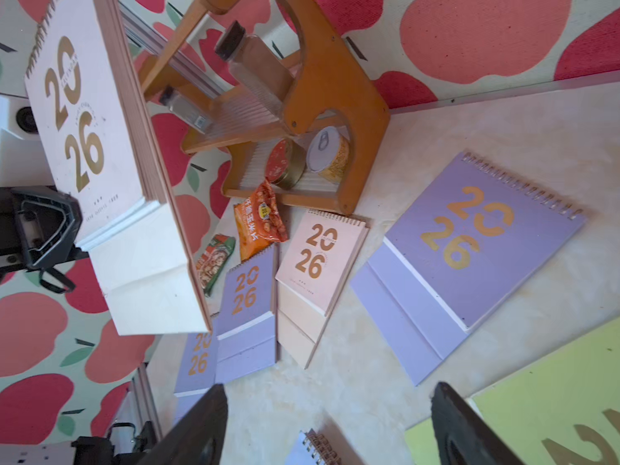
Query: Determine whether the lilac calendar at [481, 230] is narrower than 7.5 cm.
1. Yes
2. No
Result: 2. No
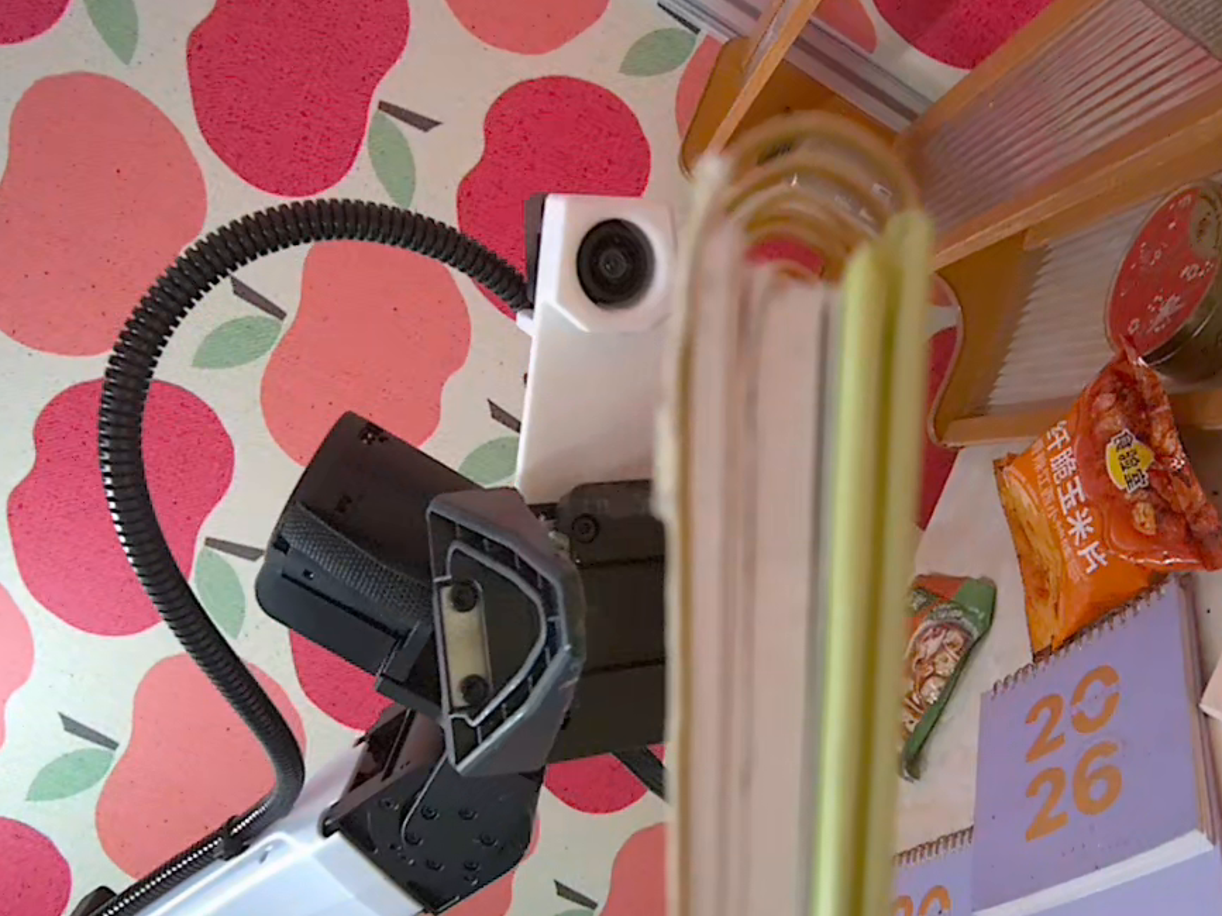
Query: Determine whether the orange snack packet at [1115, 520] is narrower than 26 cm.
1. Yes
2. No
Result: 1. Yes
